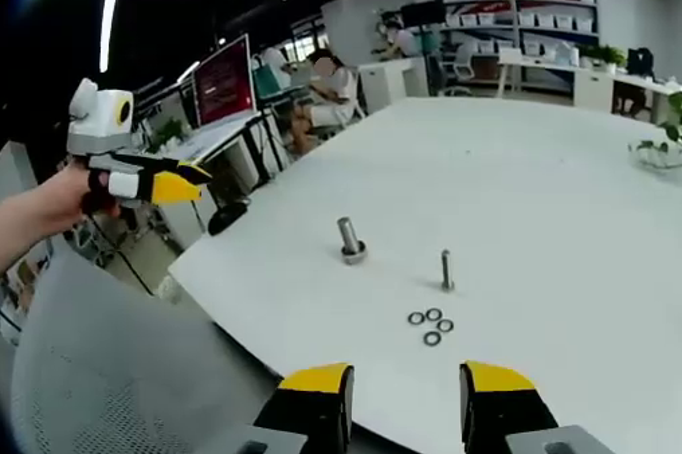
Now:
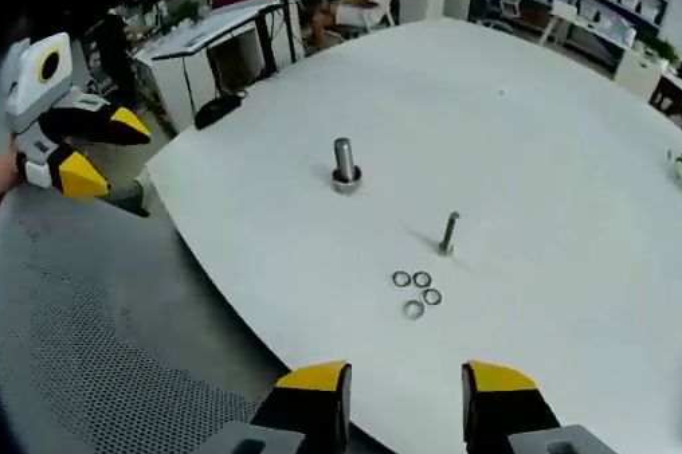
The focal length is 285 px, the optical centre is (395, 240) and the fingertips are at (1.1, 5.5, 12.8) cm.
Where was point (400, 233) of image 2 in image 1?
[407, 283]
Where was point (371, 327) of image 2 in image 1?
[398, 360]
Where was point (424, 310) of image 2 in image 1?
[441, 338]
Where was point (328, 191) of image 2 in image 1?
[339, 265]
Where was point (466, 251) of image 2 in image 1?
[467, 284]
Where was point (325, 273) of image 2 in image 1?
[350, 327]
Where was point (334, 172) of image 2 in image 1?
[343, 249]
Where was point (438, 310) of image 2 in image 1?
[453, 335]
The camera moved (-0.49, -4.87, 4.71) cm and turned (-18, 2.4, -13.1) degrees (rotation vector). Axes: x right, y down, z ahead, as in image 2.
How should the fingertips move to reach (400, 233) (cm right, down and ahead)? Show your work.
In image 1: (407, 283)
Lens distortion: small
With the camera's turn undone = (407, 283) rotated by (18, -2.4, 13.1) degrees = (395, 194)
Disparity in y = 194 - 233 = -39 px
Pixels from centre = 194 - 240 = -46 px
Depth = (focal length * move down - pixels from centre * move ahead) / disparity = (285 * (-4.87) - (-46) * 4.71) / (-39) = (-1387.95 - (-216.66)) / (-39) = -1171.29 / (-39) = 30.0 cm
Right of the camera = (x - centre x) * depth / focal length = (400 - 395) * 30.0 / 285 = 0.5 cm
Down from the camera = (y - centre y) * depth / focal length = (233 - 240) * 30.0 / 285 = -0.7 cm
Offset = (right, down, depth) - fingertips = (0.5, -0.7, 30.0) - (1.1, 5.5, 12.8) = (-0.6, -6.2, 17.2) cm
Would the fingertips close on that exact spot? no
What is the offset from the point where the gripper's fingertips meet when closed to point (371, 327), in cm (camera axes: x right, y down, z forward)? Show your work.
In image 1: (398, 360)
Lens distortion: too large to triangulate
Estimated depth: about 25.1 cm
Right of the camera: about -2.2 cm
Down from the camera: about 7.9 cm
Offset = (right, down, depth) - fingertips = (-2.2, 7.9, 25.1) - (1.1, 5.5, 12.8) = (-3.3, 2.4, 12.3) cm
Would the fingertips close on that exact spot? no
